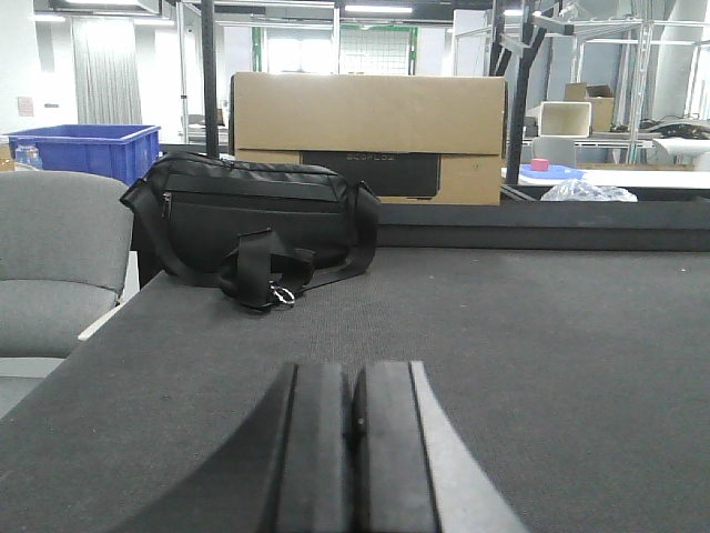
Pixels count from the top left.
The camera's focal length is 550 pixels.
Q: Which of these two is further from the camera: pixel (x=179, y=171), pixel (x=341, y=361)? Reply in plain English.
A: Farther: pixel (x=179, y=171)
Q: Which one is closer up, pixel (x=642, y=510) or pixel (x=372, y=323)? Reply in plain English.
A: Pixel (x=642, y=510) sits closer.
Q: Verify: pixel (x=28, y=187) has smaller depth from the camera than pixel (x=377, y=419). Return a boolean.
A: false
Q: From this vantage point, how far off is pixel (x=487, y=214)? No need to be exact. Reply in plain English.
A: It's 91 cm away.
Q: How far is pixel (x=179, y=171) away from pixel (x=377, y=419)? No need to be exact. Reply in plain English.
A: Around 72 cm, point to point.
Q: Please compute the straight-line distance between pixel (x=642, y=510) and pixel (x=28, y=187). No need to be exact. Reply in plain English.
A: Estimated: 122 cm.
